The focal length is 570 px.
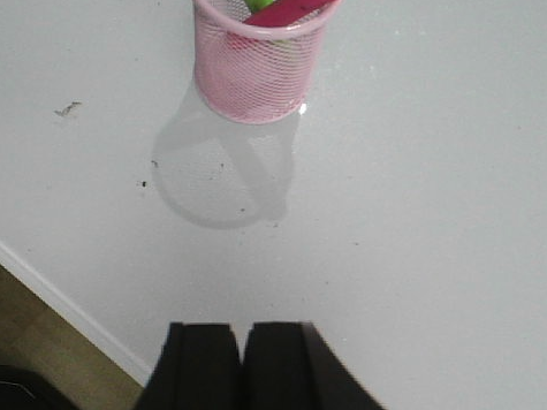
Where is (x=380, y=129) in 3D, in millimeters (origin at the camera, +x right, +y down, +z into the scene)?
(74, -52, 400)

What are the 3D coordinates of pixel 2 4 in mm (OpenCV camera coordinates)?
(-193, -144, 398)

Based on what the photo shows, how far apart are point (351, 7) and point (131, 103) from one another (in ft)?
0.60

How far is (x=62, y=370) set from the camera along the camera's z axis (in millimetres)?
960

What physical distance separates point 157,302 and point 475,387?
19.2 cm

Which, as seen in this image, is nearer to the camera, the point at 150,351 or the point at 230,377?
the point at 230,377

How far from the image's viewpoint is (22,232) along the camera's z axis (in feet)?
1.11

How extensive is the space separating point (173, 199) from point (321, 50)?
6.25 inches

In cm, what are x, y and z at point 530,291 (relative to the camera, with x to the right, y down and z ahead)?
(15.9, 5.4, 36.9)

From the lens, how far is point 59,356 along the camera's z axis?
37.80 inches

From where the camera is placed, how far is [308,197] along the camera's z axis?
373 mm

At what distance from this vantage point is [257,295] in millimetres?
343

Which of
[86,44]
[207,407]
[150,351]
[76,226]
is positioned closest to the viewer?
[207,407]

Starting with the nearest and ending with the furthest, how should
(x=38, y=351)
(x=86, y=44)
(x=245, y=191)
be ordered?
(x=245, y=191) < (x=86, y=44) < (x=38, y=351)

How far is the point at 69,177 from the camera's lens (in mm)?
355

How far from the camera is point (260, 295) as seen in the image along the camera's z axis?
0.34 m

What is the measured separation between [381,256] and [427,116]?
11.2 cm

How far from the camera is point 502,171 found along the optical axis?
0.40 metres

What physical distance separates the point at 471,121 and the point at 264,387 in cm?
35.7

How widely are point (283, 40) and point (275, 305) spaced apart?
6.02 inches

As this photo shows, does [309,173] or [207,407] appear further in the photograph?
[309,173]

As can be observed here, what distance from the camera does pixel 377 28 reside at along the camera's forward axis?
0.43m
